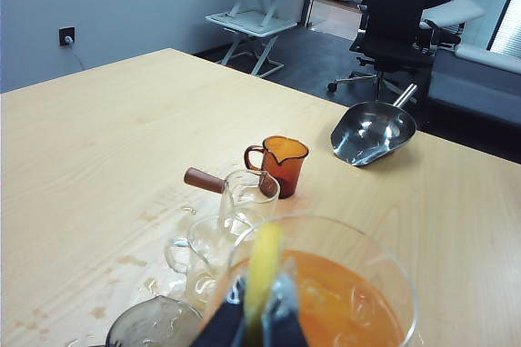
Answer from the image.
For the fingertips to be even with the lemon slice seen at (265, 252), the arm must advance 1.1 cm.
